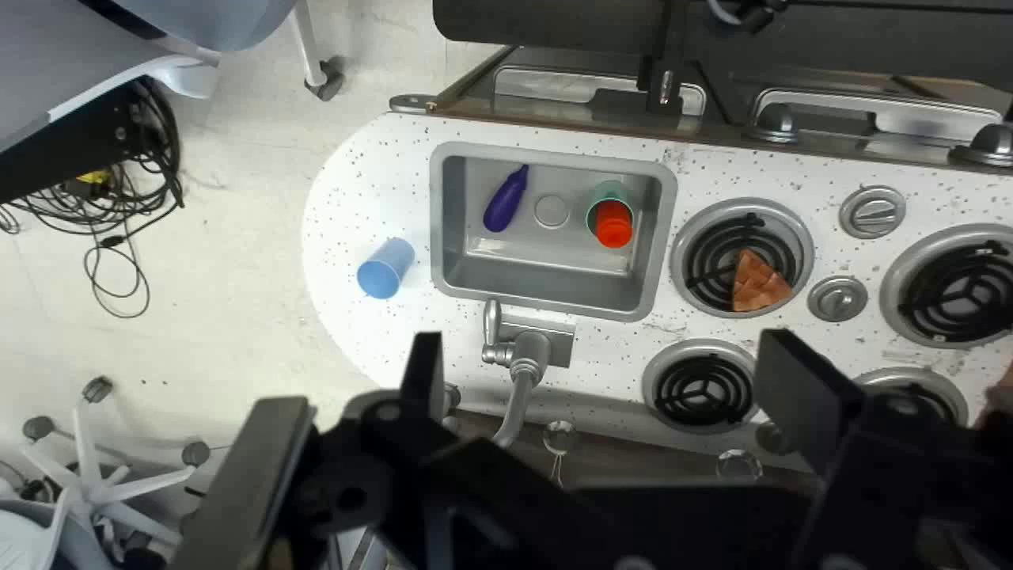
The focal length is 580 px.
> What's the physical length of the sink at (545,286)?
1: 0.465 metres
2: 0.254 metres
2
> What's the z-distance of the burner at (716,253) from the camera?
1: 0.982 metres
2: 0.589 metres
2
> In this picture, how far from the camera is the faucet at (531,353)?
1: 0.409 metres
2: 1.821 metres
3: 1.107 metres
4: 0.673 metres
4
